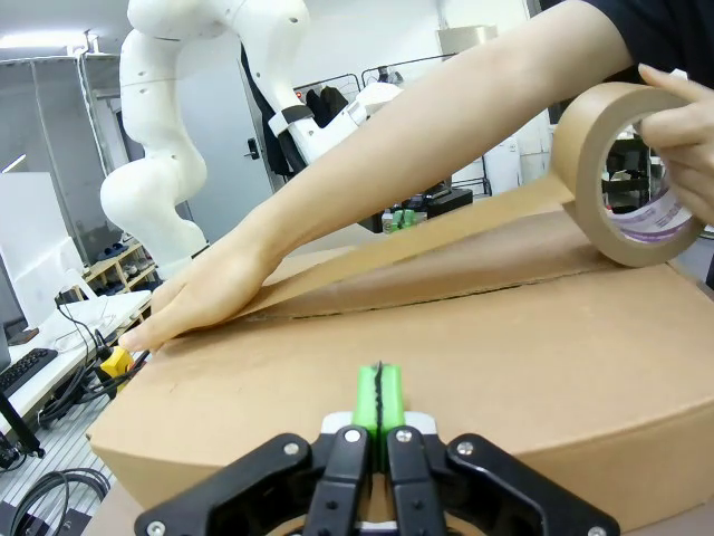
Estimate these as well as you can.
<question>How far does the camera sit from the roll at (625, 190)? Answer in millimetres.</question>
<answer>2126 mm from the camera.</answer>
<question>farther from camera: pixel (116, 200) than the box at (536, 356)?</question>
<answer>yes</answer>
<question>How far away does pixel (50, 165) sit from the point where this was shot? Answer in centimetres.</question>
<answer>About 233.3 cm.</answer>
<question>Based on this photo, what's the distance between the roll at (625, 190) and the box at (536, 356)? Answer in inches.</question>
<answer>Straight line: 103.8 in.</answer>
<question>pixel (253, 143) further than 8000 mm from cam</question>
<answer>no</answer>
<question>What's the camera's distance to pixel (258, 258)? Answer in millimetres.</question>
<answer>Its depth is about 267 mm.</answer>
